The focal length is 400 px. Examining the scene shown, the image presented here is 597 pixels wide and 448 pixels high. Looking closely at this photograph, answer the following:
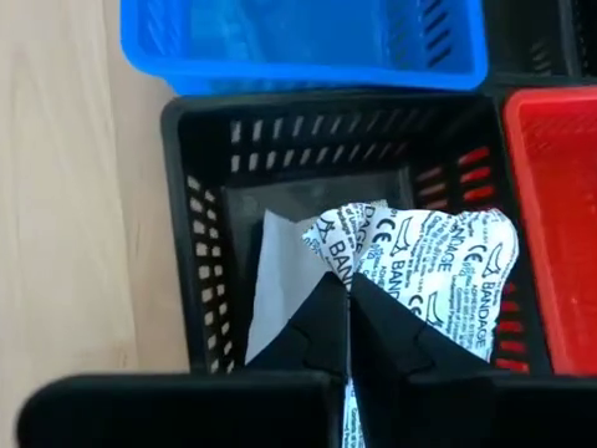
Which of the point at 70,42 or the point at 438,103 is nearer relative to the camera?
the point at 438,103

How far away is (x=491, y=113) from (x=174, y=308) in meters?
0.135

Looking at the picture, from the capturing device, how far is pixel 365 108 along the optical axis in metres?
0.132

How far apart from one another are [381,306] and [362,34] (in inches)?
5.79

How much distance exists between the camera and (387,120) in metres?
0.140

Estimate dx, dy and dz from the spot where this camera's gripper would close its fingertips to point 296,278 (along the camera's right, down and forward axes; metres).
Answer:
(-0.014, 0.002, 0.040)

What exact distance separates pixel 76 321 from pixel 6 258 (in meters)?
0.034

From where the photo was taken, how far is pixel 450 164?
155 millimetres

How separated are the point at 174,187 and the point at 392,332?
0.073m

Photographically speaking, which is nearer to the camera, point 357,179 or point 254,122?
point 254,122

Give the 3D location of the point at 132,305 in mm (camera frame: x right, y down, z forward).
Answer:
(-63, 31, 155)

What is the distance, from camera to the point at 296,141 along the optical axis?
0.474ft

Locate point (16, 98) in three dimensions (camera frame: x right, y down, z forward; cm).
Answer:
(-10.8, -4.8, 15.6)

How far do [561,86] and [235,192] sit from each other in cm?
12.7

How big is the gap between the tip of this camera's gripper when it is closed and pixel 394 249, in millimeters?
18

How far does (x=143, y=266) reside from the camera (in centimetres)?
15.7

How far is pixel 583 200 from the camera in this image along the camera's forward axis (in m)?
0.198

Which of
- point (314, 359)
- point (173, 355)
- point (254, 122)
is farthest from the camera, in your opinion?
point (173, 355)

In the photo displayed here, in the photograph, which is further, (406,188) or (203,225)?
(406,188)

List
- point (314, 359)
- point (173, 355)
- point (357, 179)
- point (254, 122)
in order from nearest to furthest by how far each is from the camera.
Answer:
point (314, 359) < point (254, 122) < point (173, 355) < point (357, 179)

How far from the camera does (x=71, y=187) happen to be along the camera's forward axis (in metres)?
0.156

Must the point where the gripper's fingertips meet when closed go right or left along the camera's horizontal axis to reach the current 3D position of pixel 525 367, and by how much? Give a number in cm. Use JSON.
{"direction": "right", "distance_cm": 6.3}

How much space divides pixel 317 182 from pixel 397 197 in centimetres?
3.7

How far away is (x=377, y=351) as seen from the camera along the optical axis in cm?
7.2

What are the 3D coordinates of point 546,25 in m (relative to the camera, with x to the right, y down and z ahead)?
(0.132, -0.106, 0.209)

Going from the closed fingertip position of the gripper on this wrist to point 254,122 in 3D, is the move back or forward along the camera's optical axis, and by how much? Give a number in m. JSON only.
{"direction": "forward", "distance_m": 0.019}

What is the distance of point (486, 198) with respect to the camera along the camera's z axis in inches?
5.54
